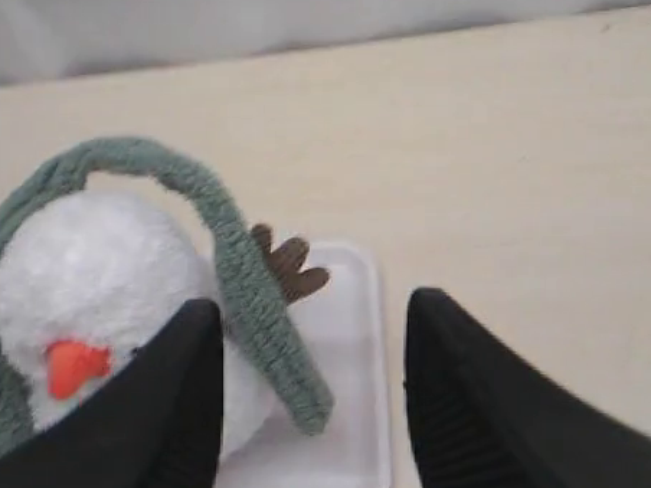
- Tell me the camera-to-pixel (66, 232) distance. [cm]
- 31.8 cm
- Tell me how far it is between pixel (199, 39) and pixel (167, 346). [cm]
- 62.4 cm
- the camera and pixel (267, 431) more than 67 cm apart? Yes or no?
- no
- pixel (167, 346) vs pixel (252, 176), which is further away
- pixel (252, 176)
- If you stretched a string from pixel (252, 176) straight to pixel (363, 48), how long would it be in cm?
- 17.0 cm
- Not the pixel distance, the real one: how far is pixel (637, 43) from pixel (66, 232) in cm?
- 49.2 cm
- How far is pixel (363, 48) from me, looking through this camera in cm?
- 64.0 cm
